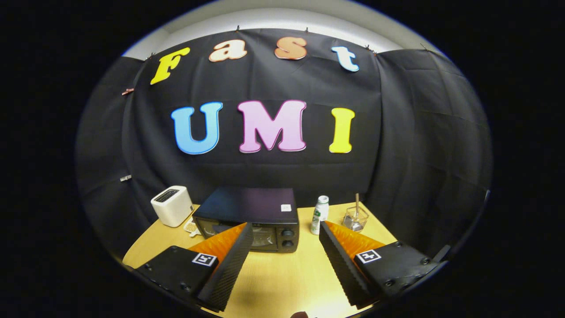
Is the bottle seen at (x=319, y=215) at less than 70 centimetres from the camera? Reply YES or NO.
YES
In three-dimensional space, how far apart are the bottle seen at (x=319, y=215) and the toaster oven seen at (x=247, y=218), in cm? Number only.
26.1
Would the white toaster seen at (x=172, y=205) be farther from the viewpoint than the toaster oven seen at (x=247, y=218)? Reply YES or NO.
YES
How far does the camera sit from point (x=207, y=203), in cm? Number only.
42.8
